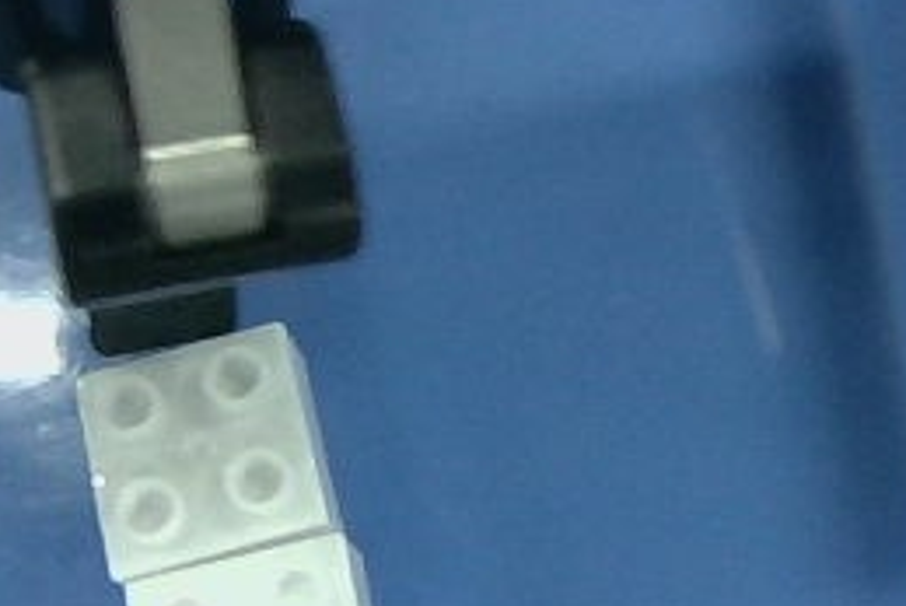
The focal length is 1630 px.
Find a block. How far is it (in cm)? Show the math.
Position in the image: (208, 457)
Edges: (94, 479), (318, 423)
Apparent size = sqrt((318 - 94)^2 + (479 - 423)^2) = 231 px
True size: about 3.2 cm
Depth = focal length * true size / apparent size = 1630 * 3.2 / 231 = 22.6 cm
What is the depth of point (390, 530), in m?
0.249
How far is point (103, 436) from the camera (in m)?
0.232
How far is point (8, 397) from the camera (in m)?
0.258
